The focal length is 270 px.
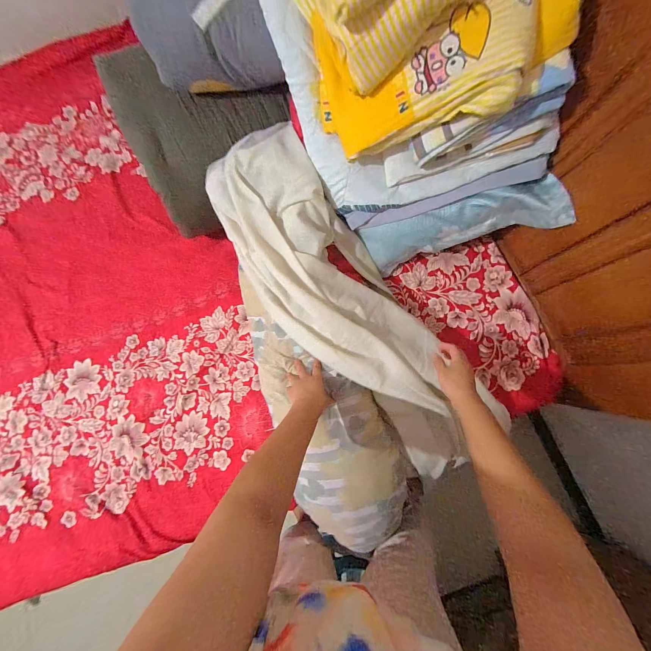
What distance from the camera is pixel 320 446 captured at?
607 millimetres

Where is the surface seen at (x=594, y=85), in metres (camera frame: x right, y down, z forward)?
(0.434, -0.388, 0.440)

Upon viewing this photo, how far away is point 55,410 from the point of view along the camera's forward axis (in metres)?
0.836

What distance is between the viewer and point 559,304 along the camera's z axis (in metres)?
0.676

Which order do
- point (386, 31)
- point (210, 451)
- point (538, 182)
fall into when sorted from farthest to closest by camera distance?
point (210, 451) > point (538, 182) > point (386, 31)

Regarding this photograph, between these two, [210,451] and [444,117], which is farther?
[210,451]

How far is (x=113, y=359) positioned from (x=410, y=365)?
88.0cm

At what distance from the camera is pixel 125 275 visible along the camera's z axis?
0.899 metres

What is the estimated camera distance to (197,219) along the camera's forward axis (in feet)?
2.428

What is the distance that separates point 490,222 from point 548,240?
15.0 centimetres

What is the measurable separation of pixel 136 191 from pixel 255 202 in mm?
637

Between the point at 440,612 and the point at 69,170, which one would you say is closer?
the point at 440,612

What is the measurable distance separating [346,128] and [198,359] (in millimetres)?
710

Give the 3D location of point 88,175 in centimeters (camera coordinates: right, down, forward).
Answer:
(-82.1, -52.0, 94.5)

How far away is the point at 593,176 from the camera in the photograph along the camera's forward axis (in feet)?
1.645

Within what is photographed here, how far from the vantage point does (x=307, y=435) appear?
0.473 m

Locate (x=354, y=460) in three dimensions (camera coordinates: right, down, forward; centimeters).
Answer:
(6.5, 30.0, 60.5)

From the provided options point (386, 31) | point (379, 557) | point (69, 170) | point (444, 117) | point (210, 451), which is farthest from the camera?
point (69, 170)

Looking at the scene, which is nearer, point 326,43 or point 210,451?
point 326,43

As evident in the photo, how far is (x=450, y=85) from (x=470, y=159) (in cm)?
16.2

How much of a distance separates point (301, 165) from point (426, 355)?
1.661ft

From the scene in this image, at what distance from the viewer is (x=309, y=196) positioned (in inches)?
23.65

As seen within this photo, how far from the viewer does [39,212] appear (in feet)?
3.030
